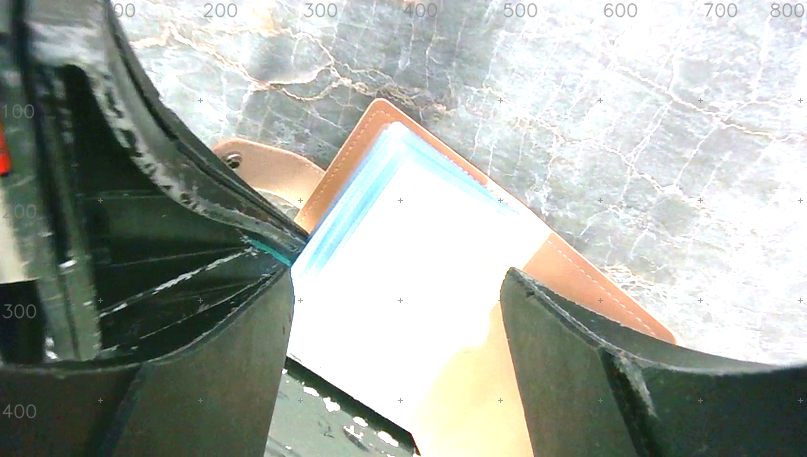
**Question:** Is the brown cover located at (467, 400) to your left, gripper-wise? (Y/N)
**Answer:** N

